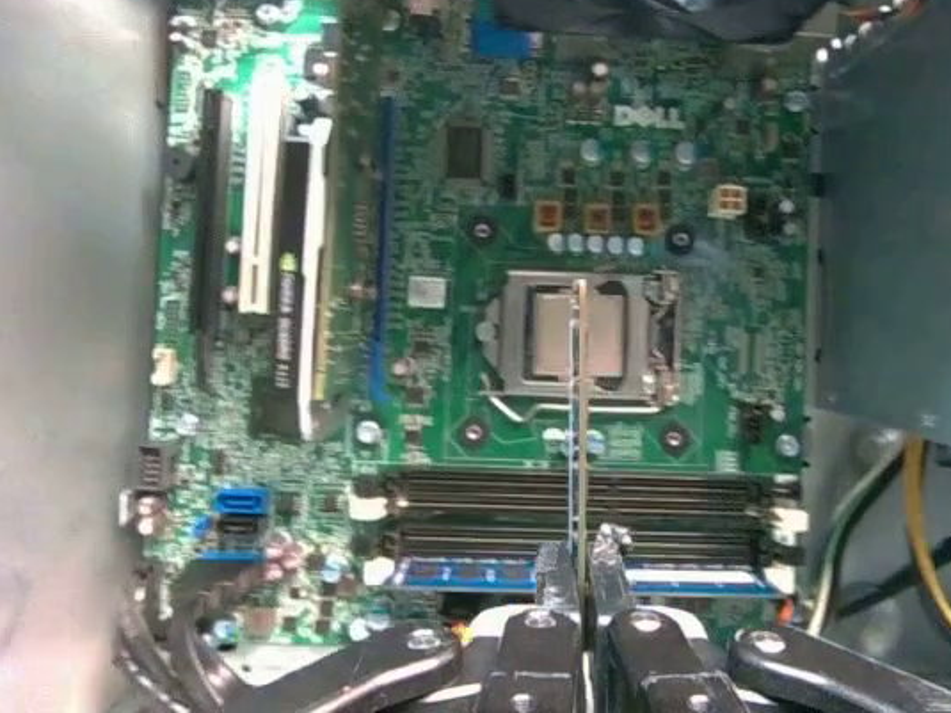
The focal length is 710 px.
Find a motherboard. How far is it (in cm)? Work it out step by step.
Position in the image: (404, 175)
Endpoints: (159, 276), (806, 293)
Size in pixels = sqrt((806 - 159)^2 + (293 - 276)^2) = 647 px
Physical size ≈ 24.3 cm
Distance = focal length * physical size / size in pixels = 710 * 24.3 / 647 = 26.7 cm
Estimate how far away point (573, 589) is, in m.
0.13
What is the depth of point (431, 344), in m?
0.26
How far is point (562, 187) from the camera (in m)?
0.27
